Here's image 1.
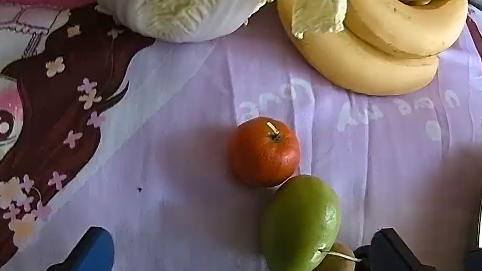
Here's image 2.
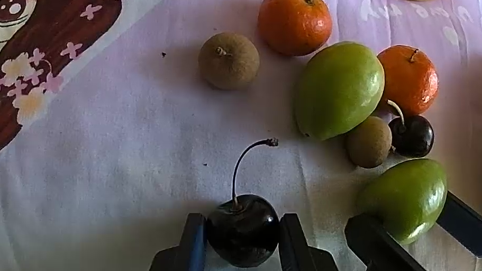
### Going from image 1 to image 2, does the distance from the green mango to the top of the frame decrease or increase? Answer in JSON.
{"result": "decrease"}

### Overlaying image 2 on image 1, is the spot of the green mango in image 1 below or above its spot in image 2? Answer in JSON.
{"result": "below"}

